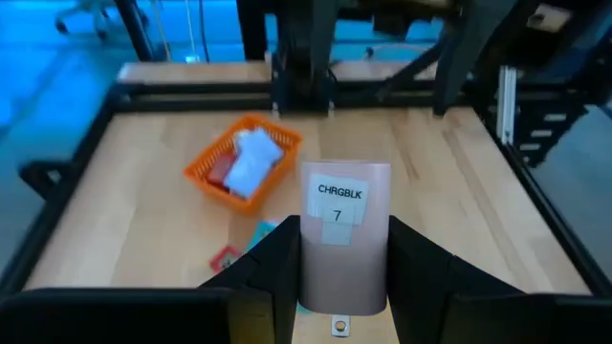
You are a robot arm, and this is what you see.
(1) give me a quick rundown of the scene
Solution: A black gripper is holding a pale lavender block labeled CHRGBLK 7 above a light wood tabletop with a dark frame around it. An orange basket with pale blue and reddish items sits behind it, and small red and teal pieces lie on the table. The background is lit blue.
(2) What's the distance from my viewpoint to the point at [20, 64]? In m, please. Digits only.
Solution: 2.254
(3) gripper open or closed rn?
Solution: Closed on a block
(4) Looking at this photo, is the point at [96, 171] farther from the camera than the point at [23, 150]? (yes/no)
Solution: no
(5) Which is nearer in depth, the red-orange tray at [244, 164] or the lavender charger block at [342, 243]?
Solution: lavender charger block
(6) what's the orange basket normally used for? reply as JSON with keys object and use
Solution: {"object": "orange basket", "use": "holding and organizing small items"}
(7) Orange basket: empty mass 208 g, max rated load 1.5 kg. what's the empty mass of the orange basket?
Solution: The orange basket's empty mass is 208 g.
